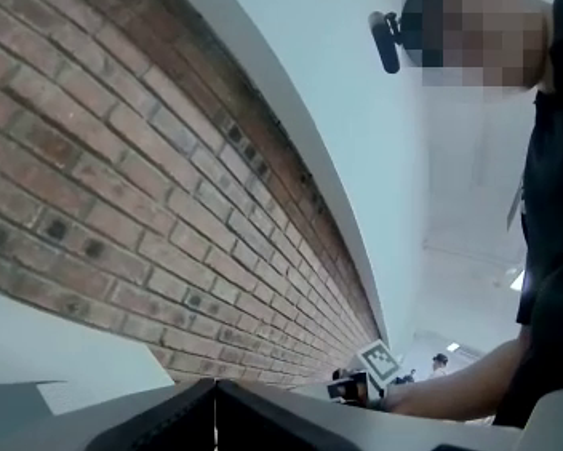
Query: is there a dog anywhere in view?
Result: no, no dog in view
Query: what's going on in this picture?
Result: a tilted view of a room with a brick wall beside a white wall, and a person in dark clothes on the right with an arm reaching toward a device that has a black and white square marker by it.
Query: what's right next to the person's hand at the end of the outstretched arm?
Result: a dark device with a black and white square marker
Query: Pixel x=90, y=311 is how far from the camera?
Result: Estimated at 349 mm.
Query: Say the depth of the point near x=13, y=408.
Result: Estimated at 87 mm.
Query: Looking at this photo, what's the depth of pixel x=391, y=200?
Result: 1361 mm or so.
